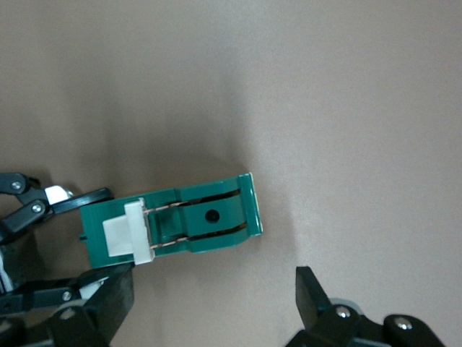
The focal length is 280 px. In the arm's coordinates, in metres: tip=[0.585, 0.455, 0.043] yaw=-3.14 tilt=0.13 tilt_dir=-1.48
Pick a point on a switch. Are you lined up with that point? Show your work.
Switch: at (194, 223)
Spot straight below the gripper: (219, 253)
Offset right in the picture ≈ -0.012 m
Offset up in the picture ≈ 0.031 m
Picture right, in the arm's axes = (cos(yaw), sin(yaw)) = (cos(-3.14), sin(-3.14)) = (-1.000, -0.002)
Picture up, in the arm's axes = (-sin(yaw), cos(yaw)) = (0.002, -1.000)
Move = offset right × picture right + offset up × picture up = -0.012 × (-1.000, -0.002) + 0.031 × (0.002, -1.000) = (0.012, -0.031) m
Goal = tip + move = (0.585, 0.455) + (0.012, -0.031) = (0.597, 0.424) m
Distance to move = √(0.012² + (-0.031)²) = 0.033 m
Lined up (within 0.02 m)? 0.033 ≥ 0.02, so no
